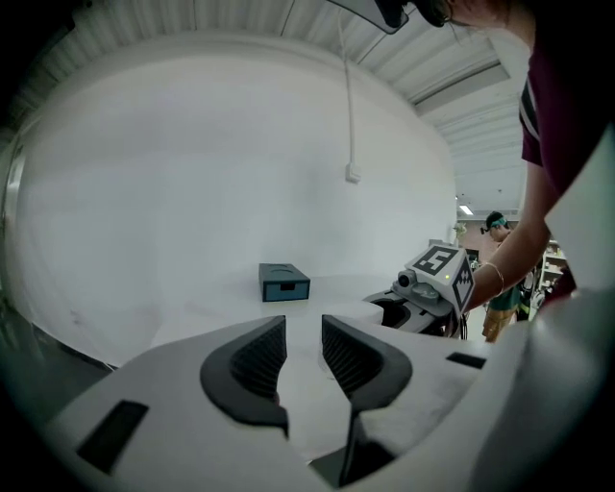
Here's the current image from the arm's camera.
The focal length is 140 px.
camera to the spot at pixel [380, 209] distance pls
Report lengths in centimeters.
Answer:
about 89.7cm
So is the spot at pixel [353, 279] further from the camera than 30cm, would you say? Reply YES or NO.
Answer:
YES
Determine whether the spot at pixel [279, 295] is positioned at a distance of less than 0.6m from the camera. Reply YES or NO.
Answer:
YES
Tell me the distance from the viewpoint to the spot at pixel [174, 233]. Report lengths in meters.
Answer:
about 0.493m
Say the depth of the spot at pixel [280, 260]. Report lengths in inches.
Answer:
about 26.6in
